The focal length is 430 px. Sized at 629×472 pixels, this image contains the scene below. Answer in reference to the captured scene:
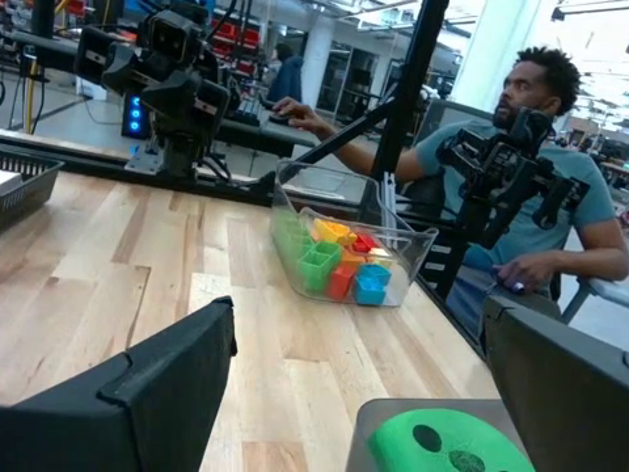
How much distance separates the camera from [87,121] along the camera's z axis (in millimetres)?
4275

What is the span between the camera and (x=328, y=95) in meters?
4.183

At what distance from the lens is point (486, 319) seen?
0.103 m

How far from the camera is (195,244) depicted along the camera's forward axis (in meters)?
0.562

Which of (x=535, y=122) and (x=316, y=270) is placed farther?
(x=535, y=122)

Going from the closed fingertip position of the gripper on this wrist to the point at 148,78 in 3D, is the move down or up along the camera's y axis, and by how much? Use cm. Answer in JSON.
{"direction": "up", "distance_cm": 21.8}

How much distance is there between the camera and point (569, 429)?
2.90 inches

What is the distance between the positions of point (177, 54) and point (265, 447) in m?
0.471

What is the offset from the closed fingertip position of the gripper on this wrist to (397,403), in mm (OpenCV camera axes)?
(36, 77, 134)

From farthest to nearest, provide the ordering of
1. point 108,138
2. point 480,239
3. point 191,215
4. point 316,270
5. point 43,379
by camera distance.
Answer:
point 108,138
point 480,239
point 191,215
point 316,270
point 43,379

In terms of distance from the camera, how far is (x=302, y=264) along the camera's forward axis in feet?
1.646

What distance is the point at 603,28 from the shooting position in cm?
397.9

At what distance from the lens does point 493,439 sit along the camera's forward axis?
0.734 feet

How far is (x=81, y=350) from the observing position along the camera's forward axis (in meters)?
0.332

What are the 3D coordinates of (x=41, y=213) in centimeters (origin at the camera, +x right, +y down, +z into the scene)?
(-34.0, -2.8, 53.0)

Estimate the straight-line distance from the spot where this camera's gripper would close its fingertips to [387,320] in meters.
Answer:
0.408

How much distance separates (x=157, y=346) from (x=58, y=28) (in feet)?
4.614

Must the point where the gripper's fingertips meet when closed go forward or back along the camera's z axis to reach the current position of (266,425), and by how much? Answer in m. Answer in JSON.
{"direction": "forward", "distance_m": 0.198}

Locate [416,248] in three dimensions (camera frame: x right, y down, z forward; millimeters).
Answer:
(125, 15, 518)

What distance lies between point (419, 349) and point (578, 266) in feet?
2.144

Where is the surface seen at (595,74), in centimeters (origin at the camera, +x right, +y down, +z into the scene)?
(275.1, -158.3, 407.3)

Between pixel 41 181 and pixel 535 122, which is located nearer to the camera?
pixel 41 181

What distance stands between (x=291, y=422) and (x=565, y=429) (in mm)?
270

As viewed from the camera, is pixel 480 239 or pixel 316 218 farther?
pixel 480 239

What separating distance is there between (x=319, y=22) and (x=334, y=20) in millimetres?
150

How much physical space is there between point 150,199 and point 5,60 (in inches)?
219.33

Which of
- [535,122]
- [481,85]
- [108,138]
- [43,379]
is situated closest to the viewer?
[43,379]
